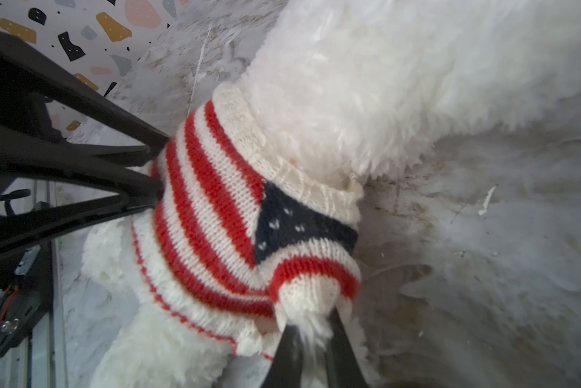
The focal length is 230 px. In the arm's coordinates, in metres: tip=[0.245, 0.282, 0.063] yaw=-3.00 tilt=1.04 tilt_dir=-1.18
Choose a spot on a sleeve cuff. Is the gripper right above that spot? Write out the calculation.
Sleeve cuff: at (310, 291)
Spot straight below the gripper: (311, 312)
Error right in the image ≈ 0.009 m
Error up in the image ≈ 0.005 m
Image right, in the arm's axes = (cos(yaw), sin(yaw)) = (cos(-3.00), sin(-3.00)) = (-0.990, -0.141)
Image up, in the arm's axes = (-sin(yaw), cos(yaw)) = (0.141, -0.990)
Move = error right · image right + error up · image up = 0.009 · (-0.990, -0.141) + 0.005 · (0.141, -0.990) = (-0.008, -0.006) m
Target = tip + move = (0.245, 0.282) + (-0.008, -0.006) = (0.237, 0.276) m
Distance to move = √((-0.008)² + (-0.006)²) = 0.010 m
Lined up (within 0.02 m)? 0.010 < 0.02, so yes
